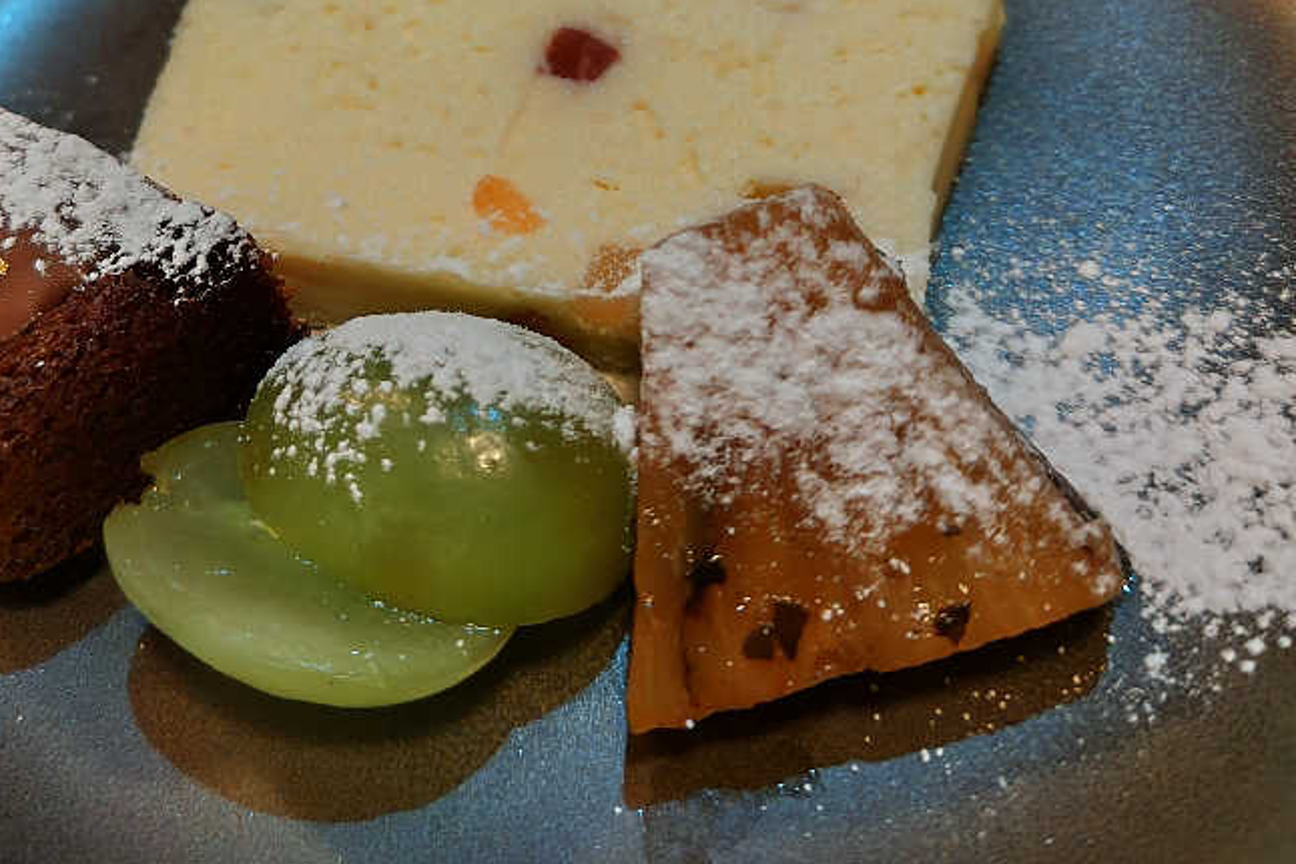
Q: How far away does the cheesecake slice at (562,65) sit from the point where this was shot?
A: 25 centimeters.
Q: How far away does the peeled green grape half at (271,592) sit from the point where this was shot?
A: 21 centimeters.
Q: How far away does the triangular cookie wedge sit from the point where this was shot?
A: 21 centimeters.
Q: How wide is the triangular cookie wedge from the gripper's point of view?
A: 4 centimeters.
